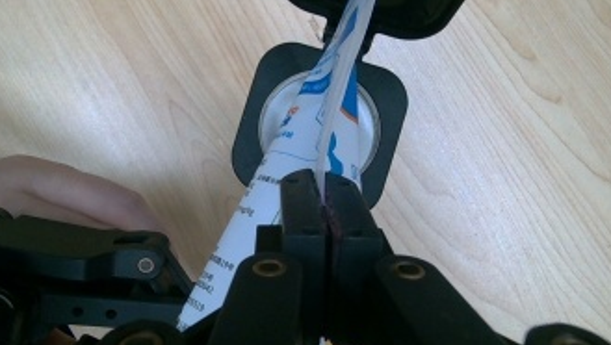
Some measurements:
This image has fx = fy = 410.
Check which of the black-rimmed cup at (387, 127) and the point at (147, 166) is farther from the camera.
(1) the point at (147, 166) (2) the black-rimmed cup at (387, 127)
1
distance camera the point at (363, 160)
(1) 19.7 cm (2) 41.8 cm (3) 89.1 cm
1
the point at (103, 306) further than 20 cm from cam
(1) Yes (2) No
2
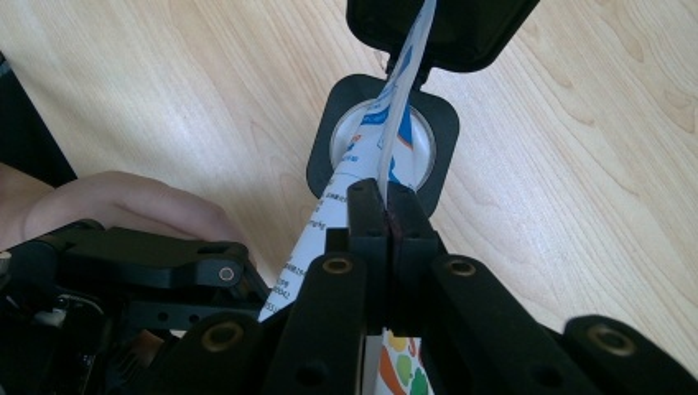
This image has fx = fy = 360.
Check which of the point at (466, 311) and the round white container at (423, 140) is farther from the camera.
(1) the point at (466, 311) (2) the round white container at (423, 140)
2
distance camera the point at (593, 102)
(1) 19.1 cm (2) 27.3 cm
2
the point at (223, 127) further than 70 cm from cam
(1) Yes (2) No
2
